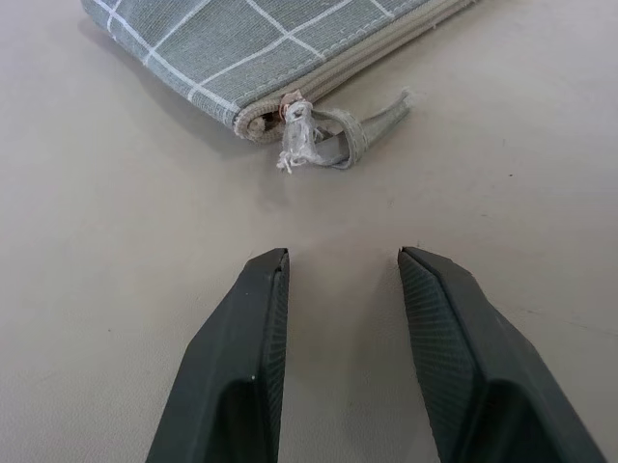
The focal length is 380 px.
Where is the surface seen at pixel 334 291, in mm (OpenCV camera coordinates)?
(7, 16, 102)

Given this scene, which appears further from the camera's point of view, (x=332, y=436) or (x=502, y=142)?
(x=502, y=142)

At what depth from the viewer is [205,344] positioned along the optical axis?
0.212 ft

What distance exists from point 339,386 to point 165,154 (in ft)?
0.306

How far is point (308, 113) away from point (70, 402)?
9.8 centimetres

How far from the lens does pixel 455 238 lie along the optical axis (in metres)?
0.106

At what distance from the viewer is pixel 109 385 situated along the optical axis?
0.092m

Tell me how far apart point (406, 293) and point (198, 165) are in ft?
0.261

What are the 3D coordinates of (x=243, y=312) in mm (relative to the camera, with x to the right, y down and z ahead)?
(-12, 14, 68)

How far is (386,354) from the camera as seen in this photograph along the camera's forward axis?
92 mm

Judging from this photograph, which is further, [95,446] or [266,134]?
[266,134]

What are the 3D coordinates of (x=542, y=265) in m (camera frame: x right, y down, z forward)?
(0.062, 0.009, 0.100)

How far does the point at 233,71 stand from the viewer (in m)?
0.125

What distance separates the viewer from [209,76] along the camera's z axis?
127 mm

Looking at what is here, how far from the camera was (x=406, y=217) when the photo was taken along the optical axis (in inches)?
4.36

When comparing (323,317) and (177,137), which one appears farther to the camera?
(177,137)

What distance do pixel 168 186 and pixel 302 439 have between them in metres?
0.085

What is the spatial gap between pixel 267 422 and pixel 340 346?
3.5cm

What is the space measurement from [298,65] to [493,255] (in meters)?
0.083

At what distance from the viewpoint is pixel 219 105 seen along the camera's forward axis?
11.9 centimetres

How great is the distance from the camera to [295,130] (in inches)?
4.50
